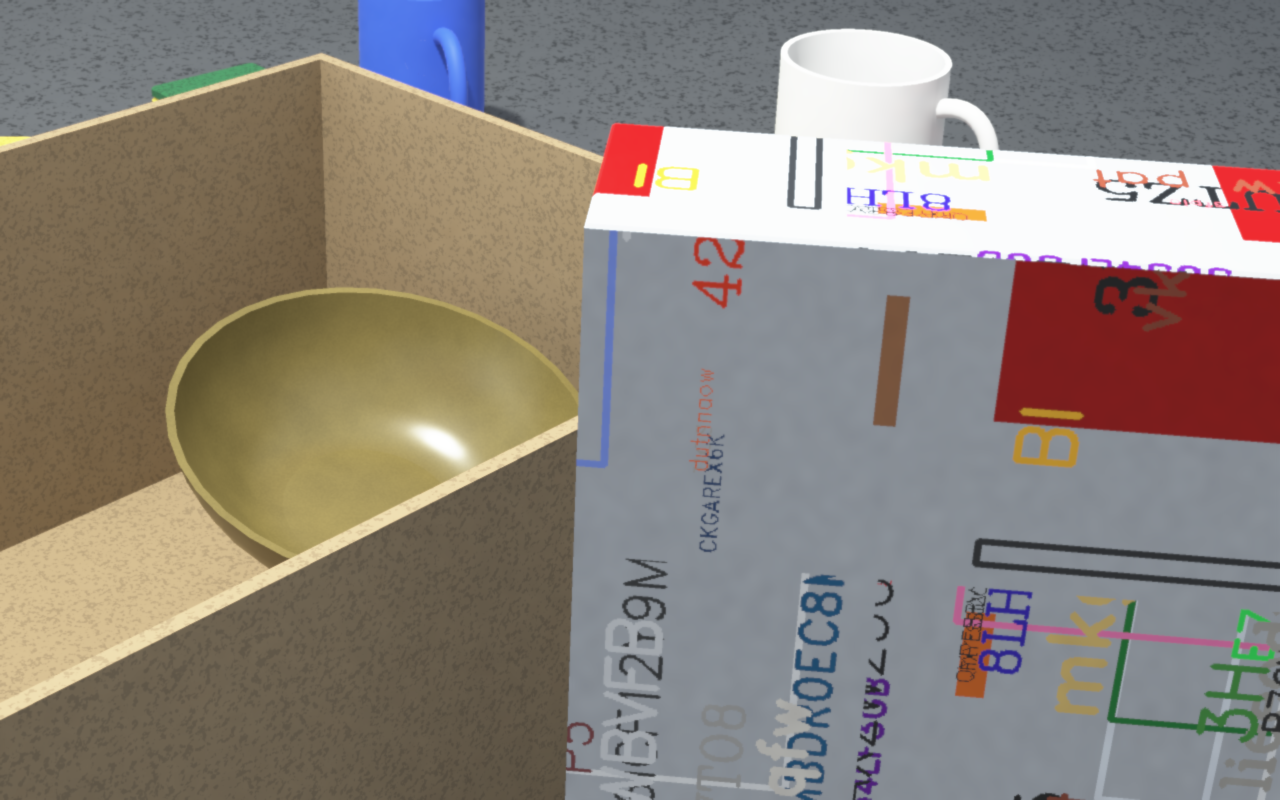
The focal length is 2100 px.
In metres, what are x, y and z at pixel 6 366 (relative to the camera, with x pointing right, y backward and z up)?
(-0.247, -0.818, 0.013)

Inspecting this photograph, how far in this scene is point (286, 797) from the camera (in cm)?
57.0

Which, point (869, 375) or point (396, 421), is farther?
point (396, 421)

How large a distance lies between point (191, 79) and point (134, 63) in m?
0.145

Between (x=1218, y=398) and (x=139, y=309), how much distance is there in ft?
1.769

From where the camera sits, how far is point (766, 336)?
1.418ft

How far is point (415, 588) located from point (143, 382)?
332mm

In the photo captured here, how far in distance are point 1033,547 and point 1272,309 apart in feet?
0.236

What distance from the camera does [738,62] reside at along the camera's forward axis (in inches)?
56.14

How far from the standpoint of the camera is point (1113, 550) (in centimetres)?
44.9

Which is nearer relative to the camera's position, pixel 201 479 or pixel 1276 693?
pixel 1276 693

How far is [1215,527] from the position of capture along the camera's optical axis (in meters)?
0.444

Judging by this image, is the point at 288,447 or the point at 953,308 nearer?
the point at 953,308

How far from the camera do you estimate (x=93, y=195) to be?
822mm

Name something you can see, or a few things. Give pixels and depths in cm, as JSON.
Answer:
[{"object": "bowl", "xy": [348, 410], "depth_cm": 81.2}]

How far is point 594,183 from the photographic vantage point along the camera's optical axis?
2.640ft

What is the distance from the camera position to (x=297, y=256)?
3.013 ft

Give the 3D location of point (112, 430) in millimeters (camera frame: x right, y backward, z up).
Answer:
(-219, -871, -13)
